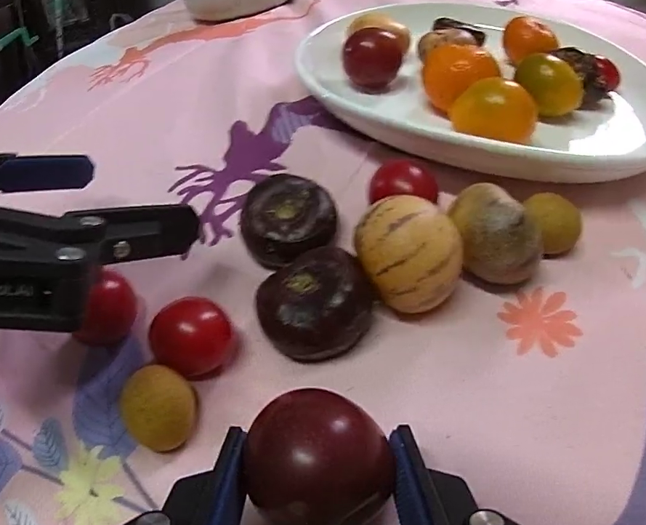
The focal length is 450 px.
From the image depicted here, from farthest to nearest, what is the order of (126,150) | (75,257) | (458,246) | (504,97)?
(126,150) → (504,97) → (458,246) → (75,257)

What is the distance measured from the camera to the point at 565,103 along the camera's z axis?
218 millimetres

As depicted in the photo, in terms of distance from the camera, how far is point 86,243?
0.113 meters

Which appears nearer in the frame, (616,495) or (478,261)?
(616,495)

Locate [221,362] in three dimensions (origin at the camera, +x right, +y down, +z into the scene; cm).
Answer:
(-3.5, 3.4, 15.0)

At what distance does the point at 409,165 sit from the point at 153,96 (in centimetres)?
24.6

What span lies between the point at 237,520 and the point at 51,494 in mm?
89

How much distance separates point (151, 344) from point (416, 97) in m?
0.210

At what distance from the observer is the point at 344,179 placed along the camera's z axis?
216mm

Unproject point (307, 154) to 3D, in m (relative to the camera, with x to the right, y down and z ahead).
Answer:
(-0.008, -0.058, 0.235)

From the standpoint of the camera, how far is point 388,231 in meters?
0.142

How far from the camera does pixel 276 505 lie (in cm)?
9.0

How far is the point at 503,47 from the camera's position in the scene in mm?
293

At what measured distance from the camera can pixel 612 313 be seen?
149 mm

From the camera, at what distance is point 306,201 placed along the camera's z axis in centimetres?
18.1

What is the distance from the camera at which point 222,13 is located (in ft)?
1.484

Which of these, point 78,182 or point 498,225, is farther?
point 78,182

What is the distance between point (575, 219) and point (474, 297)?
2.21 inches

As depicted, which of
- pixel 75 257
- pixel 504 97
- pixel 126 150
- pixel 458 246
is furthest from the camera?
pixel 126 150

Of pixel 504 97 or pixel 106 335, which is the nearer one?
pixel 106 335

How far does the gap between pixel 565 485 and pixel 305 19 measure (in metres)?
0.443

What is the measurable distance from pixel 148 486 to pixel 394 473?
82 millimetres

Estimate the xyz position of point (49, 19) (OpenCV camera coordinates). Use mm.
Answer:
(-1011, -959, 1273)
